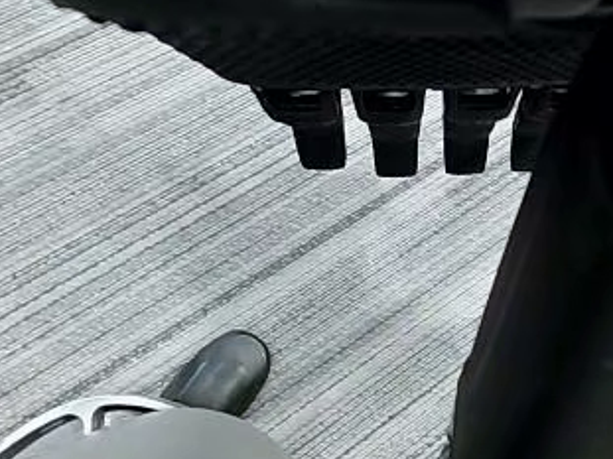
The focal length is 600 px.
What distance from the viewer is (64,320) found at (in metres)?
0.603

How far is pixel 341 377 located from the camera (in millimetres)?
598

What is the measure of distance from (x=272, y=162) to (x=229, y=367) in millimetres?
209

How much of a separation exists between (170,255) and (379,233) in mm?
203

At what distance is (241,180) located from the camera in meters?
0.630

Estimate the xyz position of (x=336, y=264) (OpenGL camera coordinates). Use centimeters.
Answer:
(3.2, -3.6, -61.8)

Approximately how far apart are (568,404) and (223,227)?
0.565m

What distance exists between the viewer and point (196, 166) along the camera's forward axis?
2.071 ft

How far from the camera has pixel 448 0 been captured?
5.6 centimetres

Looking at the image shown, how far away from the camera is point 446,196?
63.8 centimetres

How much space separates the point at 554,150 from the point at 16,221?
623mm

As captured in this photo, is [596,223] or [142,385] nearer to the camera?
[596,223]

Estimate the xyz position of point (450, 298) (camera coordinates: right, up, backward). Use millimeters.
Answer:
(153, -73, -618)

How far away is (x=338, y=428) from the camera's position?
588mm

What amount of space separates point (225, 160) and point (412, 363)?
28.0 cm

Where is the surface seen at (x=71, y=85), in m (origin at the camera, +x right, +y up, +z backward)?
(-0.217, 0.138, -0.643)

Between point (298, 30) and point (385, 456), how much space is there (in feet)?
1.907

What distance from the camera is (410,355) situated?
1.983ft

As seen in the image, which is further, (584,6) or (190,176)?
(190,176)

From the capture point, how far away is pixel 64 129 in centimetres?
63.4
